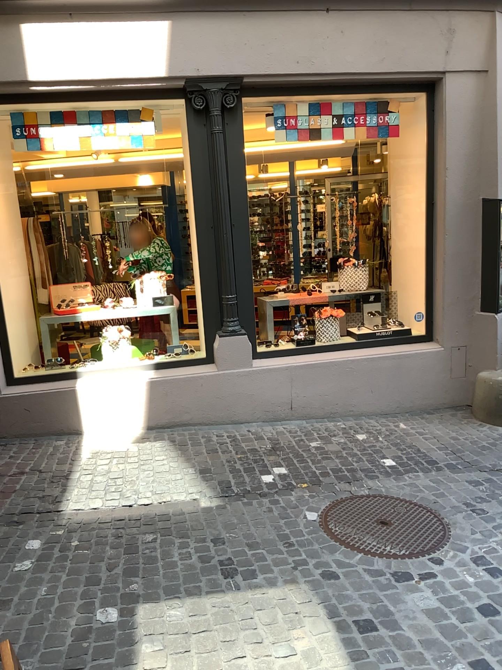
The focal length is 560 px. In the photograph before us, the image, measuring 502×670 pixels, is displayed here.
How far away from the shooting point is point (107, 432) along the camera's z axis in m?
4.54

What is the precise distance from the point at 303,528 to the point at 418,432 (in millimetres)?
1831

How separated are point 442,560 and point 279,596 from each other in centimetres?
89

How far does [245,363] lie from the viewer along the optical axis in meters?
4.76

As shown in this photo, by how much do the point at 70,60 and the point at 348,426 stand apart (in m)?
3.54

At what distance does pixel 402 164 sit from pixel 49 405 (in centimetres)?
360

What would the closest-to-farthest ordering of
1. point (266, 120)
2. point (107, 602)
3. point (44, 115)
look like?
point (107, 602), point (44, 115), point (266, 120)

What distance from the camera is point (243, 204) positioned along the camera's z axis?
466 cm

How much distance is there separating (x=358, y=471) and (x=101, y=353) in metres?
2.37

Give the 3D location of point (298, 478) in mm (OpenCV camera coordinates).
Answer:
(313, 991, 3799)

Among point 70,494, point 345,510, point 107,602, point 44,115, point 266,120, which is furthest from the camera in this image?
point 266,120

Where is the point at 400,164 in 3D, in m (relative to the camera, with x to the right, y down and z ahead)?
(1.30, -1.47, 4.90)

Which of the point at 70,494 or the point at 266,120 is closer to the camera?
the point at 70,494

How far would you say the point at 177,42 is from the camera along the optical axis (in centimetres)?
414

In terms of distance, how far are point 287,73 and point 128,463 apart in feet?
10.4

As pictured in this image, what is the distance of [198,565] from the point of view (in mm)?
2783

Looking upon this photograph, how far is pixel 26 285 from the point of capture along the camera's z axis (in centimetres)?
488

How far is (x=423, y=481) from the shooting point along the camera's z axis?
3730 mm

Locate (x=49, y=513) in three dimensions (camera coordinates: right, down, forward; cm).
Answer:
(-121, 108, 334)

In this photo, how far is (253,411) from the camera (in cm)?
485

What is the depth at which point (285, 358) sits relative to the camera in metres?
4.88

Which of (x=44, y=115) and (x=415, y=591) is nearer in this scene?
(x=415, y=591)

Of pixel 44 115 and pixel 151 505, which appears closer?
pixel 151 505
